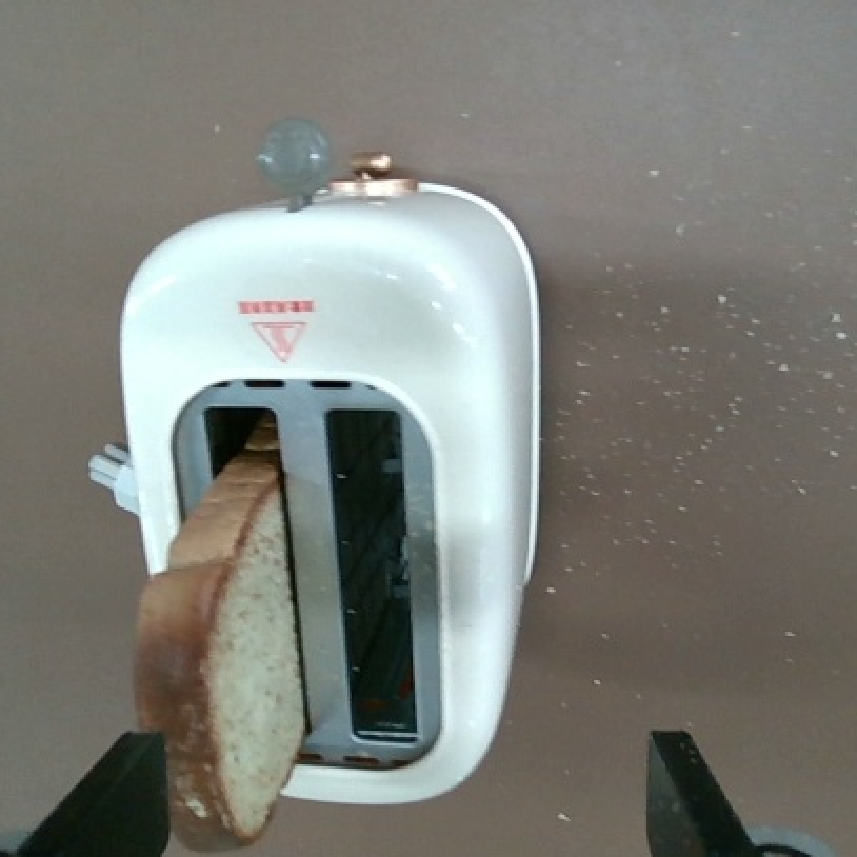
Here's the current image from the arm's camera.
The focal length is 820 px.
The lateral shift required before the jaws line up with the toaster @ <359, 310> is 21 mm to the left.
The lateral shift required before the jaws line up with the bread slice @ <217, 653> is 56 mm to the left.
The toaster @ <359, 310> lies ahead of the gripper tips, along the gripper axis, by 90 mm.
